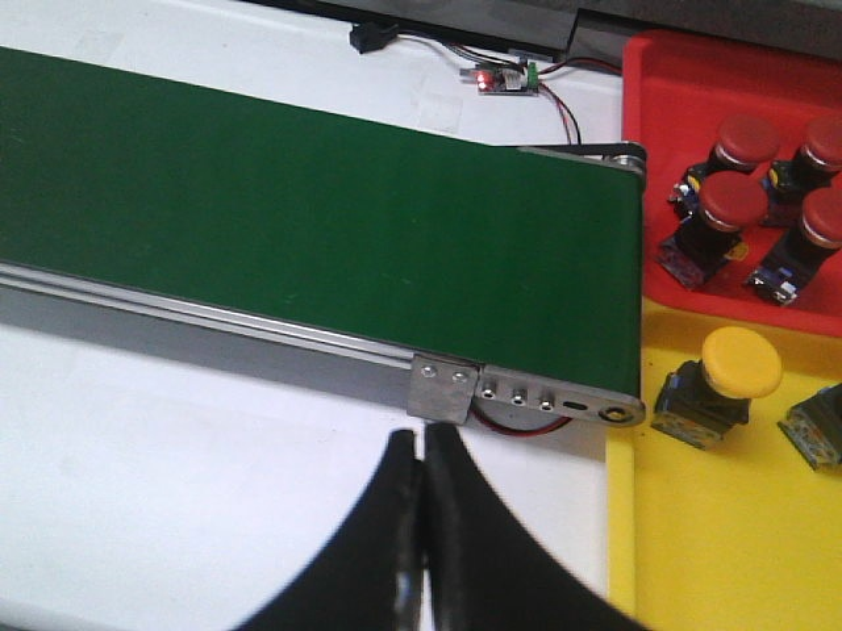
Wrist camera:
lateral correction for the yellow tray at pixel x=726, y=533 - right
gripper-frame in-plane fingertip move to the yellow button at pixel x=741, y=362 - right by 0.150 metres and down by 0.066 metres
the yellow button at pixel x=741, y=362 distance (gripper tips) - 0.247 metres
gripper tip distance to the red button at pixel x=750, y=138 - 0.365 metres
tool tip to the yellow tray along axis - 0.181 metres
